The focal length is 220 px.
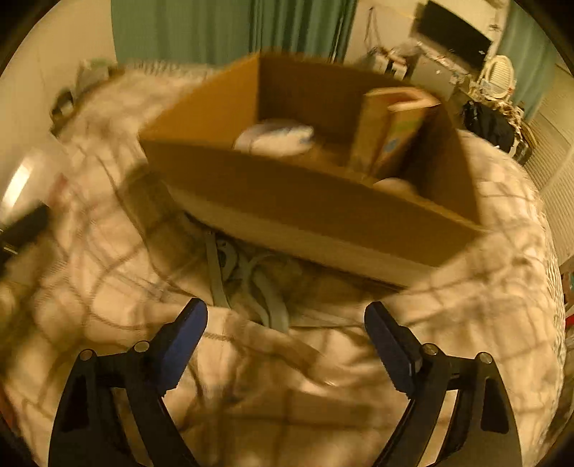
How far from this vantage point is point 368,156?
0.172 m

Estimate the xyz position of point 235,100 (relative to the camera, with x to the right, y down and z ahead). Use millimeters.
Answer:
(-53, -144, 190)

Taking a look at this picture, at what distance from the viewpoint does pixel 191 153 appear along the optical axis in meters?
0.099

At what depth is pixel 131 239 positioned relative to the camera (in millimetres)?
154

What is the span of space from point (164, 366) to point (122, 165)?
0.193 m

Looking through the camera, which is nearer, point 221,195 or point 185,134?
point 221,195

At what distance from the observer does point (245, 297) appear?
0.562ft

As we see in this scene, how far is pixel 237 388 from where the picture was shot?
12.7cm

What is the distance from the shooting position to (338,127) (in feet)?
0.782

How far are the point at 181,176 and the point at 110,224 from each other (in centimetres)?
9.7

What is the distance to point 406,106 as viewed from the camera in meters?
0.124

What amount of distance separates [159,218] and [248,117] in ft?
0.493

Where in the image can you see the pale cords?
(274, 303)

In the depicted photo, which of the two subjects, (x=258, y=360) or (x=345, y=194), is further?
(x=258, y=360)

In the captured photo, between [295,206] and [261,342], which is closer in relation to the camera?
[295,206]

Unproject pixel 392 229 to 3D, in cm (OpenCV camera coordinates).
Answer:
(5.0, -0.6, 9.6)

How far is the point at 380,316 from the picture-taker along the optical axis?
89mm

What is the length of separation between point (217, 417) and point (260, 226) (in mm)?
134
